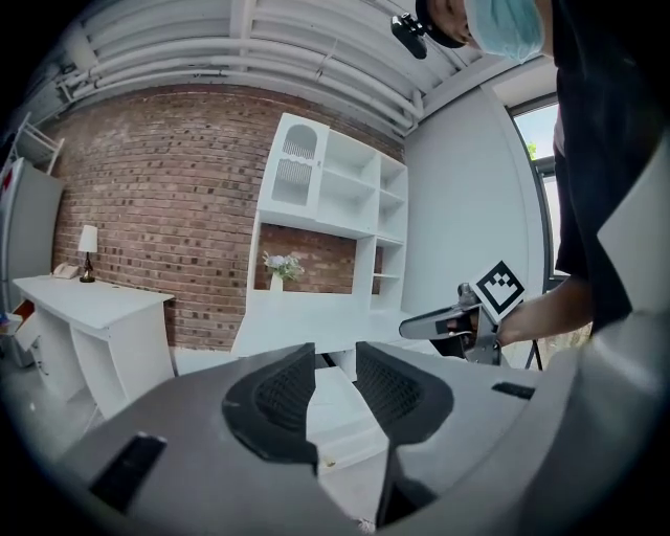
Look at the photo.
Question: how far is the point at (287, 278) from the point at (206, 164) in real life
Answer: I'd say 100.8cm.

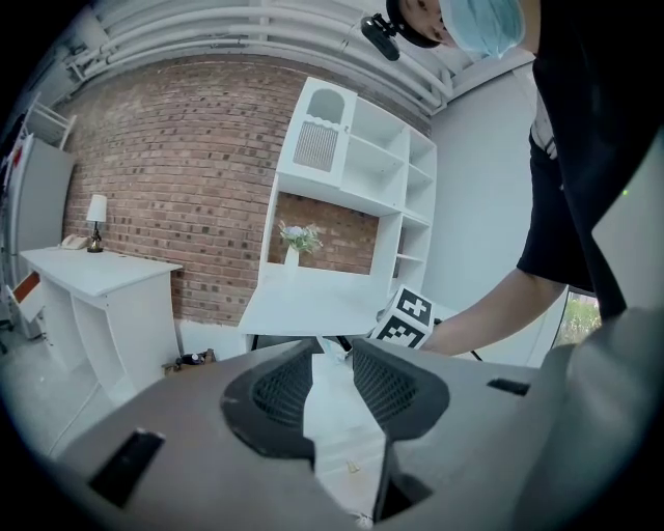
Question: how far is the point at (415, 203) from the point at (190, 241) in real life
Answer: I'd say 157.7cm.

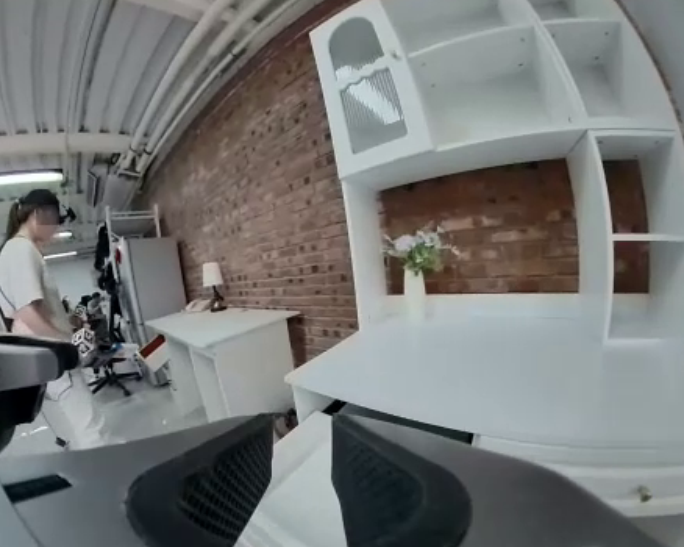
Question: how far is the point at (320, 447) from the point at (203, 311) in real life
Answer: I'd say 159.6cm.

